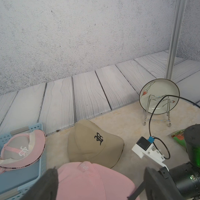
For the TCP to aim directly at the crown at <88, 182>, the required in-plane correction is 0.9 in left and 9.1 in down.
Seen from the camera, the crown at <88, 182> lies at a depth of 12.6 in.
